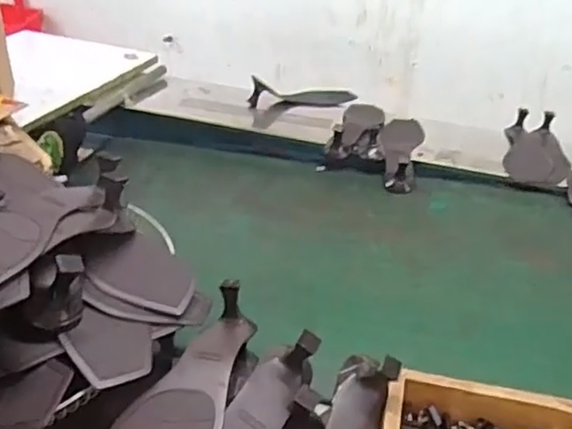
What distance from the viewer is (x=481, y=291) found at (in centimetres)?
80.0

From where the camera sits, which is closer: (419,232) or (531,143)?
(419,232)

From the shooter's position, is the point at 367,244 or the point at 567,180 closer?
the point at 367,244

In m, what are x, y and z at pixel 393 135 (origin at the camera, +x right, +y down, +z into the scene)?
(0.207, -0.153, 1.159)

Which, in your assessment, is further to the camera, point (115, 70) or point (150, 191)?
point (115, 70)

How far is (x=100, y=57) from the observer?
1.375m

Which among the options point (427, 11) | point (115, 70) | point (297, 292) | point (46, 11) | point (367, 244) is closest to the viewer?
point (297, 292)

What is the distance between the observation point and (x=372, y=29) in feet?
6.255

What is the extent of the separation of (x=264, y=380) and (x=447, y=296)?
34.7 cm

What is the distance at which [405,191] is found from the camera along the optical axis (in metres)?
1.018

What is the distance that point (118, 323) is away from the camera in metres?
0.553

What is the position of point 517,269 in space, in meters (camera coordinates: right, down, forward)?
(0.326, 0.078, 0.842)

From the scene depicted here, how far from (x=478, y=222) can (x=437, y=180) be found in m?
0.172

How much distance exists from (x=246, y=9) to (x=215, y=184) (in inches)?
46.04

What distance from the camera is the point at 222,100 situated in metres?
1.258

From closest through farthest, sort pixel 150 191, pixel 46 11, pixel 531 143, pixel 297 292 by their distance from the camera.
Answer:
pixel 297 292 < pixel 150 191 < pixel 531 143 < pixel 46 11

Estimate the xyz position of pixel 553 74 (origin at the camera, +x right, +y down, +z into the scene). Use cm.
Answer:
(82.9, -43.5, 184.8)

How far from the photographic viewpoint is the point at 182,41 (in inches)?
84.09

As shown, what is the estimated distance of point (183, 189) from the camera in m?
1.007

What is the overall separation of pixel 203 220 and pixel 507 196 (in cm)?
52.2

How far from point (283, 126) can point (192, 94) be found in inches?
7.80

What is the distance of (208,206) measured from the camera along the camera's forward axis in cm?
99.7

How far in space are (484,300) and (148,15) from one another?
1764 millimetres
